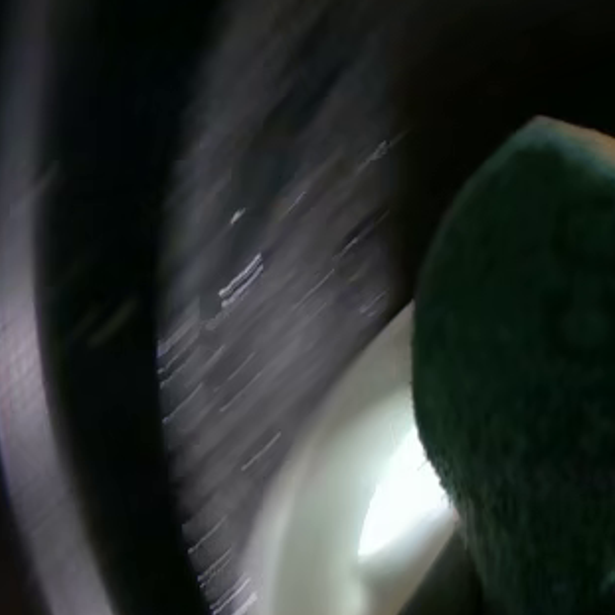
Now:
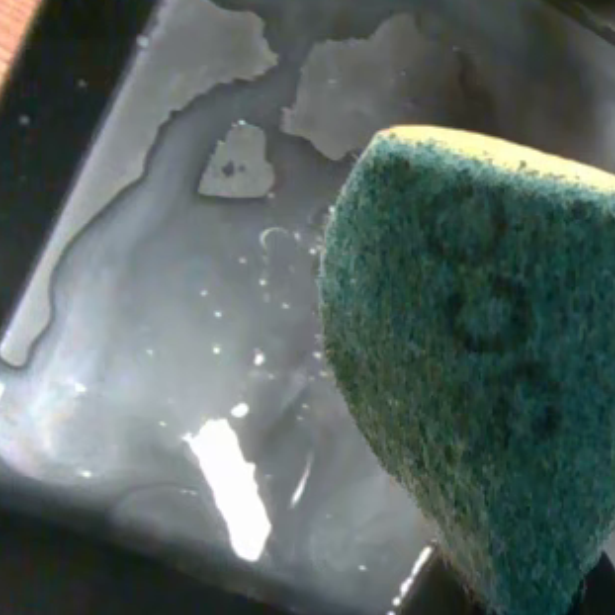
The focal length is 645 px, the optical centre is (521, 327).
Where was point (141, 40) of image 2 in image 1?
out of view
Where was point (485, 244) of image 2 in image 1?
moved
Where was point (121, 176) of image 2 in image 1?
out of view
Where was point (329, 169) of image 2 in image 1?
out of view
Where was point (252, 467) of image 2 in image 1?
out of view
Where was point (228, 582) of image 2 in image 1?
out of view
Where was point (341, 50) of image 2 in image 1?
out of view
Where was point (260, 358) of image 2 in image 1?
out of view
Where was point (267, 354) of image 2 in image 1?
out of view
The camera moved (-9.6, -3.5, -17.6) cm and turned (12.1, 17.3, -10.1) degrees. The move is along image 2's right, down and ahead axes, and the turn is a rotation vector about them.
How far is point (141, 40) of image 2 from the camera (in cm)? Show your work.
Same point in image 1: out of view, so can't triangulate
Depth by eye ≈ 21.0 cm
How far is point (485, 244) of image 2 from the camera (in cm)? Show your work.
Same point in image 1: it moved, so can't triangulate
Depth by eye ≈ 6.7 cm
